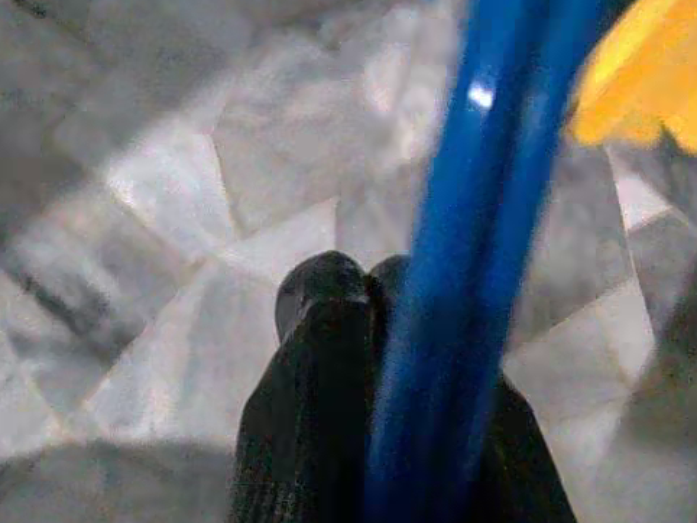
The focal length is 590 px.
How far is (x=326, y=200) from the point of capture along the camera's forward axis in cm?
79.2

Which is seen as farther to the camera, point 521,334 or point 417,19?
point 417,19

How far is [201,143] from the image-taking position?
2.573 feet

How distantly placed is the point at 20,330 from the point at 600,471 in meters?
0.737

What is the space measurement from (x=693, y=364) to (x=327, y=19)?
2.401ft

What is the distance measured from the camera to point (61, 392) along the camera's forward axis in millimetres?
635

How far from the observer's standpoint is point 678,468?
806mm

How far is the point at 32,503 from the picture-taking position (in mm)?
593

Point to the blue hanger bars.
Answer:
[492, 202]

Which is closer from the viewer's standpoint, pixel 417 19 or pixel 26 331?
pixel 26 331

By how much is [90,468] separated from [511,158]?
670 millimetres

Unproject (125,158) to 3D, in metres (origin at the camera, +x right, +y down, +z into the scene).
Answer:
(-0.292, -0.135, 0.754)

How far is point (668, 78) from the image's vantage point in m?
0.682

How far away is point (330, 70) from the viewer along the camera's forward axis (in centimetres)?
87.2

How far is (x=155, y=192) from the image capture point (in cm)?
74.4

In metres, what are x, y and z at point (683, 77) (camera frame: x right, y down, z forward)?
(0.379, -0.210, 0.688)

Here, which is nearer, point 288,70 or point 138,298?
point 138,298

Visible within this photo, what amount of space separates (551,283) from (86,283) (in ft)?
2.005
